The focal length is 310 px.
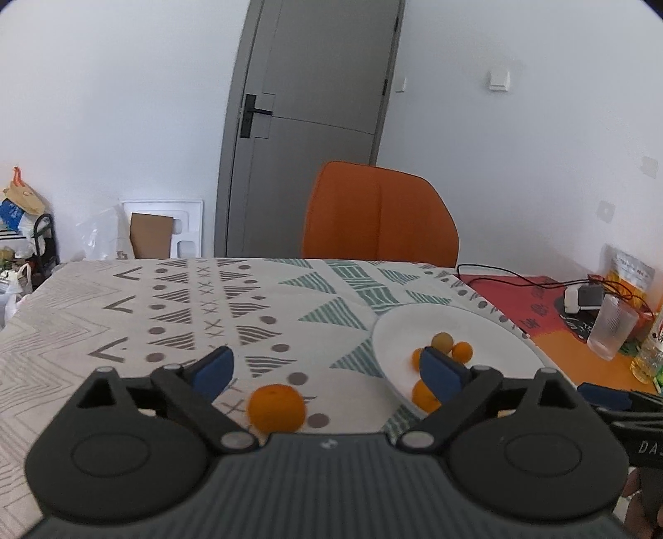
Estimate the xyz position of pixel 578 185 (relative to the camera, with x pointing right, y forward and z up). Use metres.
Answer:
(0.726, 0.647, 0.267)

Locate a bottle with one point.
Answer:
(648, 356)

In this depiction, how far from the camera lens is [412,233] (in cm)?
83.9

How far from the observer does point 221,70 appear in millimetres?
1207

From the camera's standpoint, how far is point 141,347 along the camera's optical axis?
0.815ft

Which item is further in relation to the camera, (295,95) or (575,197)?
(295,95)

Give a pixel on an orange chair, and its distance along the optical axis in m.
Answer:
(379, 215), 0.822 m

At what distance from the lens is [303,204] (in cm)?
167.6

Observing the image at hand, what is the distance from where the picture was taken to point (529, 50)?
68.9 centimetres

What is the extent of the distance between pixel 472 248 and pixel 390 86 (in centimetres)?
109.2

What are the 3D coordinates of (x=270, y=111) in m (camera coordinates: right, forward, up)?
(-0.295, 1.390, 0.843)

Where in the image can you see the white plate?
(476,327)

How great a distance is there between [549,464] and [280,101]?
5.447 ft

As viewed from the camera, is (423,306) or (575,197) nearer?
(423,306)

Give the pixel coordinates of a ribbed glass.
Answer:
(611, 329)

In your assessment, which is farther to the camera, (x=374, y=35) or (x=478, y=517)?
(x=374, y=35)

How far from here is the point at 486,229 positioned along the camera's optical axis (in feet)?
3.333

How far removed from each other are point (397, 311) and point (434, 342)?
0.054 meters

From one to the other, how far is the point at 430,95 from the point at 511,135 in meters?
0.540

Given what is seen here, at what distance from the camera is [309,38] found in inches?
49.59

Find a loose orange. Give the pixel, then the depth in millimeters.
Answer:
[275,408], 196 millimeters

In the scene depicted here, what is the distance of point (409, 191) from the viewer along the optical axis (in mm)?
833
